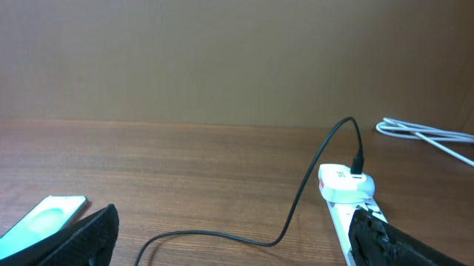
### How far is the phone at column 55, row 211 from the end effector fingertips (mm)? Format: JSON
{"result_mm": 368}

